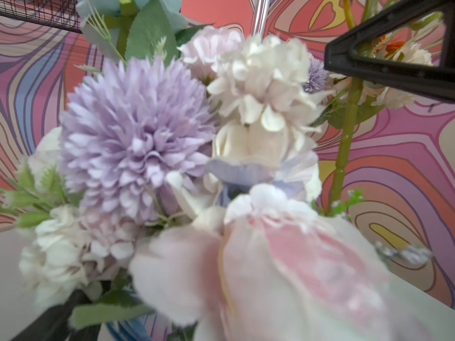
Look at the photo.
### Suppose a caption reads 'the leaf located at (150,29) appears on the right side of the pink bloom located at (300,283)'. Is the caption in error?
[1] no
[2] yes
2

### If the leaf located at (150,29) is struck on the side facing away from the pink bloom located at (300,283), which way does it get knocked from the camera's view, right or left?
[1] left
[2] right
2

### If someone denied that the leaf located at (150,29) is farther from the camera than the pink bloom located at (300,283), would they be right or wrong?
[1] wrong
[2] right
1

